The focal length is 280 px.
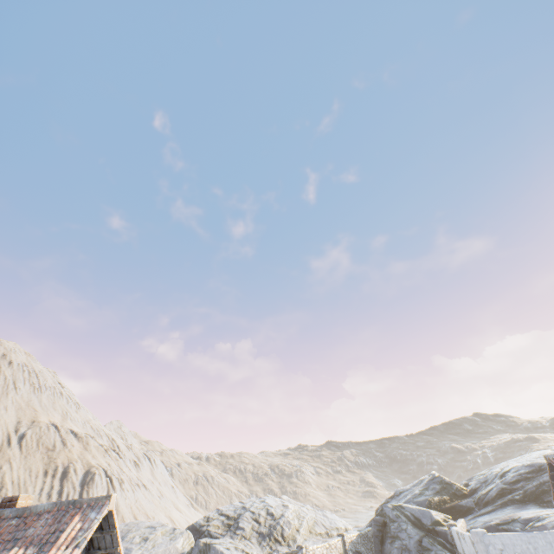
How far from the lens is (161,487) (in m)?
70.7

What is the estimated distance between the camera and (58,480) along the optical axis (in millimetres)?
42438

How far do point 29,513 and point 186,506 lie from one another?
86939mm

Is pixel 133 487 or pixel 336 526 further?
pixel 133 487

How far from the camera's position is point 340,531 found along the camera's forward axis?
2966 cm

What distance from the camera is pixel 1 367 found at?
209 ft

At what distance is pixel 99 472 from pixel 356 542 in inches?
1719

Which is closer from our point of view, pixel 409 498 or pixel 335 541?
pixel 335 541

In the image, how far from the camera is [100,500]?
7.08m

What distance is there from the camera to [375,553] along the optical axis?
24.8 metres

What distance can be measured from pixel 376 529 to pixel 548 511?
13.4m

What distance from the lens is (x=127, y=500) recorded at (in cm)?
4544

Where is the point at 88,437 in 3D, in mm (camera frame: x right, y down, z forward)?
(-38785, 33078, 57062)

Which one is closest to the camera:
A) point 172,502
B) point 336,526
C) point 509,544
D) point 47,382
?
point 509,544

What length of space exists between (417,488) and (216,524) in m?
21.5

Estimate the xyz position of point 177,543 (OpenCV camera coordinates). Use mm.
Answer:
(-8325, 22357, 23266)

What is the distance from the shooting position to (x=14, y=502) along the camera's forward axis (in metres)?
7.55

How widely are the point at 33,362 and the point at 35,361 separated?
211cm

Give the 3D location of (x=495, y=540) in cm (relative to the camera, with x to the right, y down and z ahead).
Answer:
(1226, 1478, 1553)

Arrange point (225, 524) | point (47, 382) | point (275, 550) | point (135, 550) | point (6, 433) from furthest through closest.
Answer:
point (47, 382), point (6, 433), point (225, 524), point (275, 550), point (135, 550)

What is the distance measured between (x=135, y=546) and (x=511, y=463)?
3785 cm

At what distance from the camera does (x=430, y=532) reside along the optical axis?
22812 millimetres

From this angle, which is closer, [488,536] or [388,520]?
[488,536]
